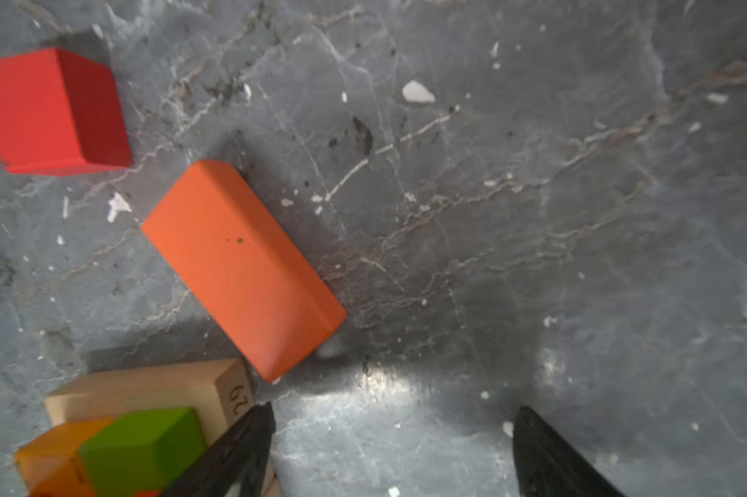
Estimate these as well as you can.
Q: Suppose the red cube at (x=64, y=135) and the orange block at (x=211, y=228) swapped positions. From the camera's view, which side of the orange block at (x=211, y=228) would the red cube at (x=64, y=135) sit on, left or right?
A: Right
Q: If the wrist camera were aimed at the red cube at (x=64, y=135), which way should it pan to aim at the orange block at (x=211, y=228), left or right?
A: Right
